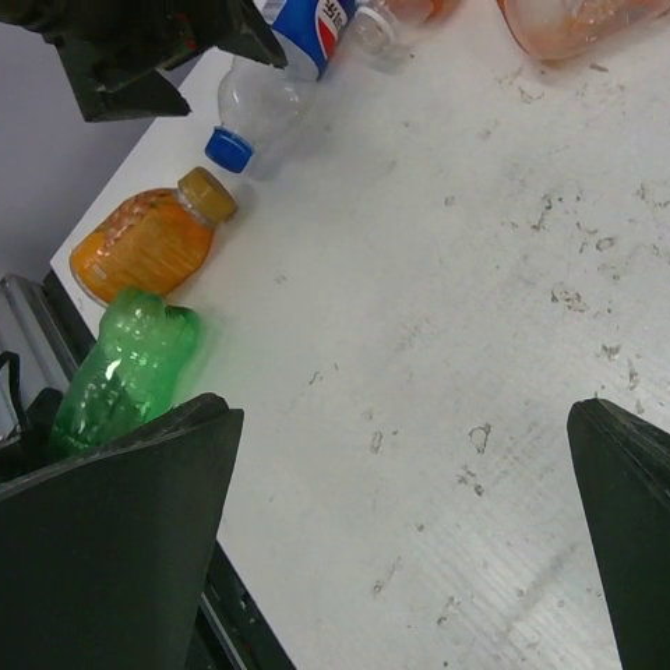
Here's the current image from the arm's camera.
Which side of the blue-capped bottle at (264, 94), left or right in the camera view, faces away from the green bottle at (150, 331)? Right
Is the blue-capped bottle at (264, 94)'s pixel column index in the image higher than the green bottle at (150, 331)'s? Yes
